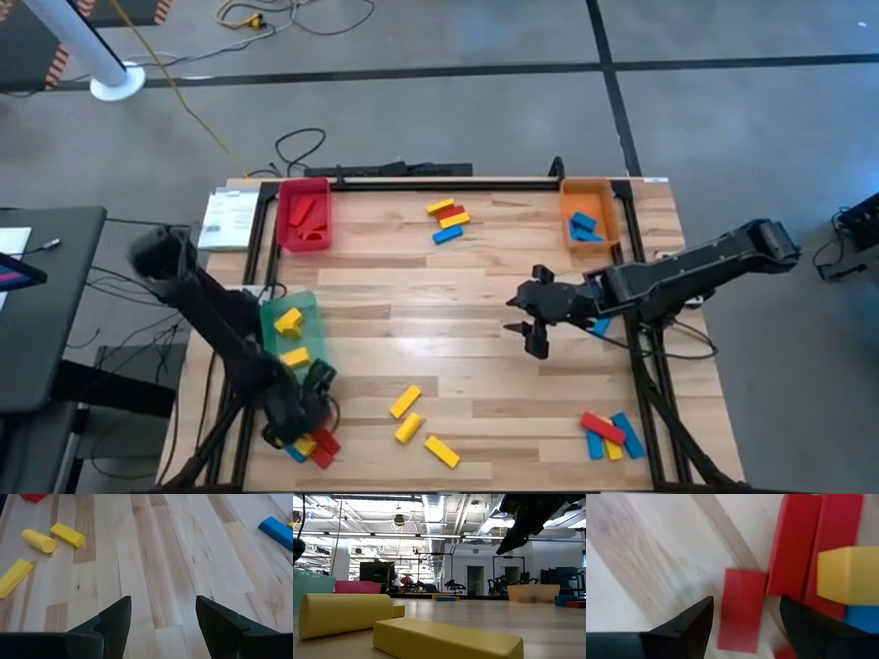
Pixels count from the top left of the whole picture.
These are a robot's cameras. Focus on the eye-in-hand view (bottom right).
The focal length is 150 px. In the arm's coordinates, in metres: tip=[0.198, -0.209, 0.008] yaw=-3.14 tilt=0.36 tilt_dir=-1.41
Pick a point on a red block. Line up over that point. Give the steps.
Red block: at (741, 608)
Where the gripper would land: (747, 603)
Gap right in the image: about -0.005 m
Gap up in the image: about -0.001 m
Image right, in the arm's axes = (cos(yaw), sin(yaw)) = (cos(-3.14), sin(-3.14)) = (-1.000, -0.002)
Image up, in the arm's axes = (-sin(yaw), cos(yaw)) = (0.002, -1.000)
Move = gap right * image right + gap up * image up = -0.005 * (-1.000, -0.002) + (-0.001) * (0.002, -1.000) = (0.005, 0.001) m
New position = tip + move = (0.198, -0.209) + (0.005, 0.001) = (0.203, -0.208) m
Length of the move = sqrt(0.005^2 + 0.001^2) = 0.005 m
Lined up before moving (within 0.02 m)? 0.005 < 0.02, so yes
